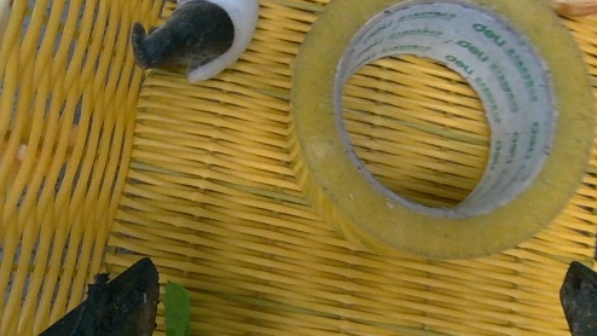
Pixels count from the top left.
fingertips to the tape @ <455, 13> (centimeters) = 12
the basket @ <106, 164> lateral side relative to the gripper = left
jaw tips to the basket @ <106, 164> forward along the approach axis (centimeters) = 9
